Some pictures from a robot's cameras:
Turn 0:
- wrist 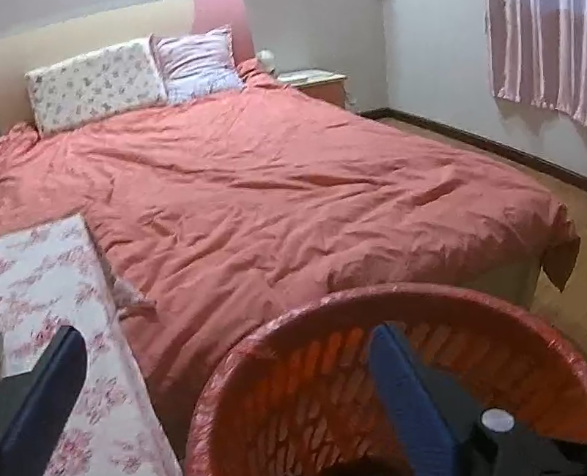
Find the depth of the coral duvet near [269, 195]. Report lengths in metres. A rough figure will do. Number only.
1.13
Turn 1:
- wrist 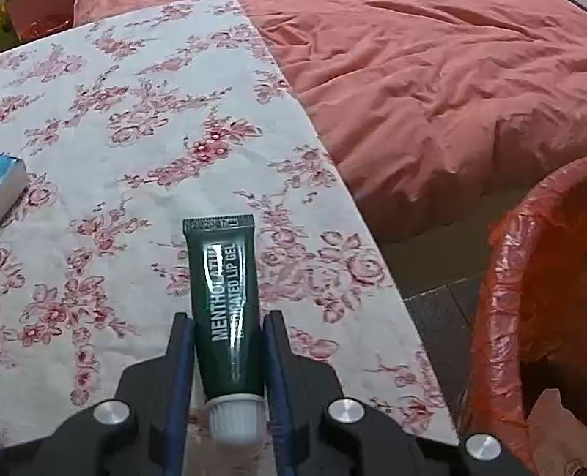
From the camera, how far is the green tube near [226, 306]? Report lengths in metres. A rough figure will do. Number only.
0.12
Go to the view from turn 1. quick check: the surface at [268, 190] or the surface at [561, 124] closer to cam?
surface at [268, 190]
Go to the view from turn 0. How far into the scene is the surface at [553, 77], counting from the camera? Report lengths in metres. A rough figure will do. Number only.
1.92
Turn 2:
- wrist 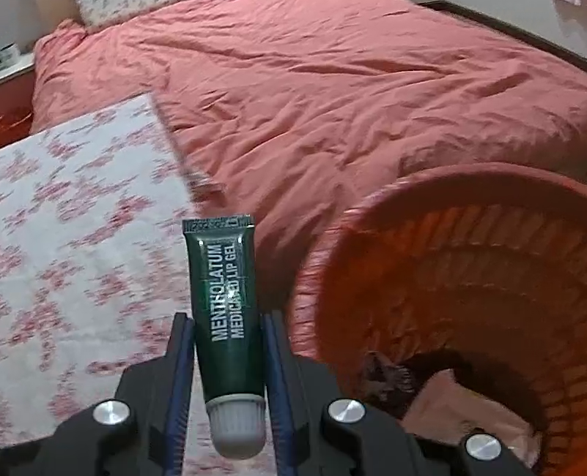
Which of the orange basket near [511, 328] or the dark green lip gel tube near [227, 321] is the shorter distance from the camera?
dark green lip gel tube
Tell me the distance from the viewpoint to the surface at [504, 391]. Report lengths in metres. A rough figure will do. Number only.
0.42
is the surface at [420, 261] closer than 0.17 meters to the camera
no
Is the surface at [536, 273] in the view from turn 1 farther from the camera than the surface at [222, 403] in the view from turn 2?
yes
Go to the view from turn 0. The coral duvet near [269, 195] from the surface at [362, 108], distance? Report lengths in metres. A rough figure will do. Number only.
2.19
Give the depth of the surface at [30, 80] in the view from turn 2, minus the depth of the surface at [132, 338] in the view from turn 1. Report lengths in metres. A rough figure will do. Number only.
1.57
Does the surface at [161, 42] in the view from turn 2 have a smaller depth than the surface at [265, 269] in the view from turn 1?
no
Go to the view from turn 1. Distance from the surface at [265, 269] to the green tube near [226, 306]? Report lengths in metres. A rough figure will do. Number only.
0.05
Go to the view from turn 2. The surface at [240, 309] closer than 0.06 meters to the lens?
no
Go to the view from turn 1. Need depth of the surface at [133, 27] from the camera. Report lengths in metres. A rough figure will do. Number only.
0.33
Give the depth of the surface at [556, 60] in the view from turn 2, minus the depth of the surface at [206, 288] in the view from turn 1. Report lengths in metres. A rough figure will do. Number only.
0.87
